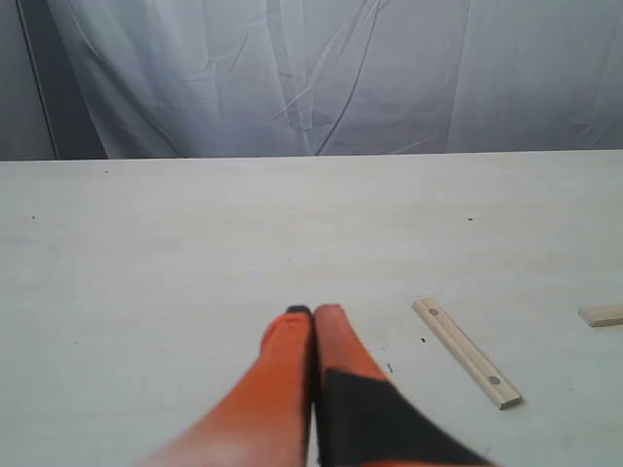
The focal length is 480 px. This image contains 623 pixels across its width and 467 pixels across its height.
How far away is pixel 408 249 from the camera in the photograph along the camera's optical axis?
1.625ft

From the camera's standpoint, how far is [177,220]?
533 mm

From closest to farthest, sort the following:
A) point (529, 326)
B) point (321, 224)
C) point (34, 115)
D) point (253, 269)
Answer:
point (529, 326)
point (253, 269)
point (321, 224)
point (34, 115)

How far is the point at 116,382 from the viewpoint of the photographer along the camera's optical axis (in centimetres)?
33.8

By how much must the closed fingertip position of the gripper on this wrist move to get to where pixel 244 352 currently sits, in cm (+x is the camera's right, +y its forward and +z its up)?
(-5.1, 24.5, -7.5)

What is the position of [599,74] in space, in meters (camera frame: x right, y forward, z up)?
(0.484, 0.810, 0.230)

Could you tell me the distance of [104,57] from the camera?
2.669 ft

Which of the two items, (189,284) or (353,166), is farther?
(353,166)

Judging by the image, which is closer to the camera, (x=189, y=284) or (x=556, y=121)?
(x=189, y=284)

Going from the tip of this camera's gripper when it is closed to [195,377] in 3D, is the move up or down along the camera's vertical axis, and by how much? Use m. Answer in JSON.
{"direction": "down", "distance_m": 0.087}

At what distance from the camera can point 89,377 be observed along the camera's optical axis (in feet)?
1.125

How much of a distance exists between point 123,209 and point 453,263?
1.204 ft

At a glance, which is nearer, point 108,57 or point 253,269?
point 253,269

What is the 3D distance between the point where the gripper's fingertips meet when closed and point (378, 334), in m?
0.281

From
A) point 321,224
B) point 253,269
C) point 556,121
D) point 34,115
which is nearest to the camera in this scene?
point 253,269

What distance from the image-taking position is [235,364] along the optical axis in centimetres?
35.5

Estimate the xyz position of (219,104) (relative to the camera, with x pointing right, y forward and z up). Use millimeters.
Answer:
(-153, 812, 182)

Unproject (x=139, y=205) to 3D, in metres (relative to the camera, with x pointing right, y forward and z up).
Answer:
(-0.197, 0.558, 0.007)

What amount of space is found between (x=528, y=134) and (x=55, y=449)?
84.4cm

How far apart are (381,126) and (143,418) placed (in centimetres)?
64.4

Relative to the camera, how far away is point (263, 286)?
43.6 centimetres

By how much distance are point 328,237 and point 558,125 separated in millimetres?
580

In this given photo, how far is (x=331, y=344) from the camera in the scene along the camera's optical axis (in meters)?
0.094

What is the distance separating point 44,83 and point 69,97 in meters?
0.056

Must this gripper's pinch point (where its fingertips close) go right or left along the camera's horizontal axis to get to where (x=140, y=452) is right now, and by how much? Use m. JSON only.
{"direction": "left", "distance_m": 0.104}

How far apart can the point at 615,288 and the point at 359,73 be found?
0.494m

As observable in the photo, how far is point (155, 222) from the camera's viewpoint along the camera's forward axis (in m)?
0.527
